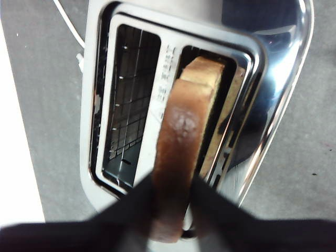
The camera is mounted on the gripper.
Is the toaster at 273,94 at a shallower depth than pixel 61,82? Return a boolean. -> true
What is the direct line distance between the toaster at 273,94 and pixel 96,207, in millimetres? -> 203 millimetres
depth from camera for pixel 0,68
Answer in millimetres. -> 531 millimetres
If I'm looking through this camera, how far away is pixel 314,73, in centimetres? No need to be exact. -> 28 centimetres
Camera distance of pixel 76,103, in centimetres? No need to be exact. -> 49 centimetres
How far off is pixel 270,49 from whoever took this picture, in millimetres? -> 127 millimetres
